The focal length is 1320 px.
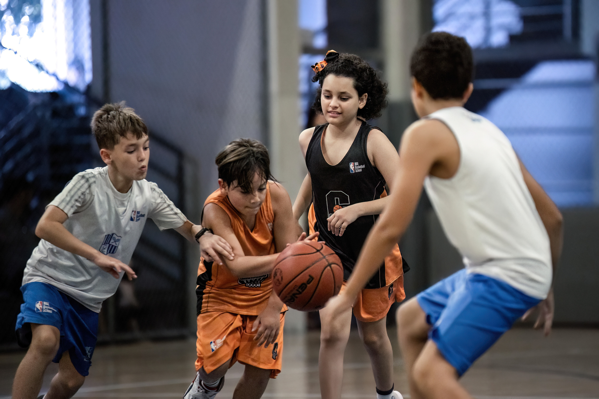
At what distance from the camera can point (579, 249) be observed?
1414 cm

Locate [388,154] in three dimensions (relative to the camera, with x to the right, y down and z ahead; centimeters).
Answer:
(40, -20, 591)

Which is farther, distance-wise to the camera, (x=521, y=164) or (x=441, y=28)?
(x=441, y=28)

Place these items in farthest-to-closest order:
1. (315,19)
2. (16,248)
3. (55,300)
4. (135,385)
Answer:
(315,19), (16,248), (135,385), (55,300)

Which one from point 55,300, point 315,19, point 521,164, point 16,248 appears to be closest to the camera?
point 521,164

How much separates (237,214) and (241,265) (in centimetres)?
47

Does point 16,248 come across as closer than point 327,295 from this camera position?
No

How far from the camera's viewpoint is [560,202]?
15516mm

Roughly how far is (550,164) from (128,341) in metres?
5.65

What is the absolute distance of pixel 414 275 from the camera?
1548cm

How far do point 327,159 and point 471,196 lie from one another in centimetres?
232

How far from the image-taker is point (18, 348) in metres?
12.2

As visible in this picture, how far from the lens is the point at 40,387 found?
567cm

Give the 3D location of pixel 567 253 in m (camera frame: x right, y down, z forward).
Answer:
(2.89, 0.58, 14.20)

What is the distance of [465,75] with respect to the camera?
408cm

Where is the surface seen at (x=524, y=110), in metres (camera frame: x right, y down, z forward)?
(2.71, -1.07, 15.84)

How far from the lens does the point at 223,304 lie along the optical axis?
19.2 feet

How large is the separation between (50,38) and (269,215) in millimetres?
7471

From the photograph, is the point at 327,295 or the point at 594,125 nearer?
the point at 327,295

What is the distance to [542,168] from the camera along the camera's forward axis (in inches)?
617

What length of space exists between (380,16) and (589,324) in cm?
440

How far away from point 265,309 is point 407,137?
1927mm

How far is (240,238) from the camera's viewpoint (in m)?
5.82
